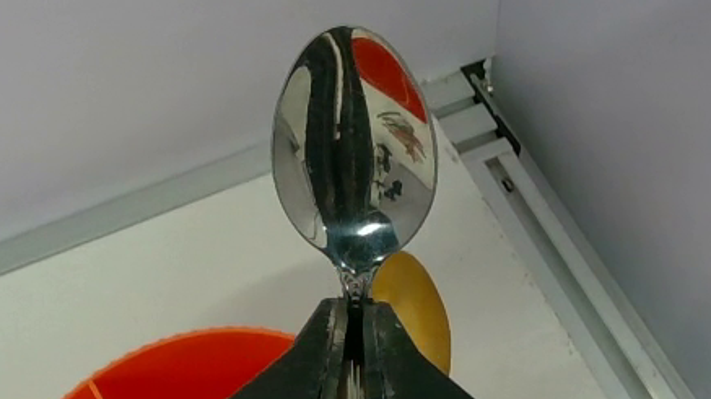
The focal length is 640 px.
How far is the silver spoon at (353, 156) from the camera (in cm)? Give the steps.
Physical size: about 3.6 cm
Opposite edges: (283, 208), (424, 106)
Size in pixels = sqrt((424 - 283)^2 + (208 - 106)^2) = 174 px
Distance from the camera = focal length * physical size / size in pixels = 640 * 3.6 / 174 = 13.2 cm
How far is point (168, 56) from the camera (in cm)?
31.5
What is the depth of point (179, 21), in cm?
30.2
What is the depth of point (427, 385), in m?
0.091
